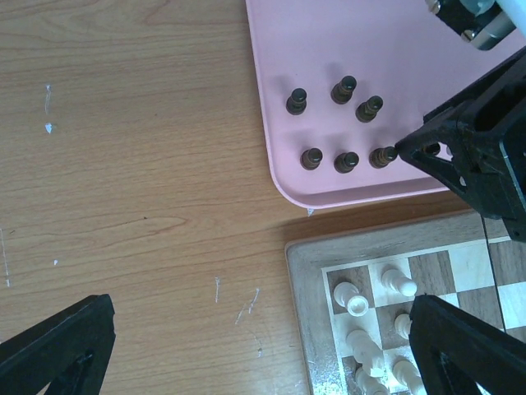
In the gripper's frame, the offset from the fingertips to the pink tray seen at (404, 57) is 4.5in to the right, 2.6in up and 8.3in forward.
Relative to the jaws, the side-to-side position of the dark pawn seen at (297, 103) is 1.0in to the right.
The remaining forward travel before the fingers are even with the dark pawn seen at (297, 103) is 6.7in.
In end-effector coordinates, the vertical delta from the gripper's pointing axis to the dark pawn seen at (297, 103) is 1.4in up.
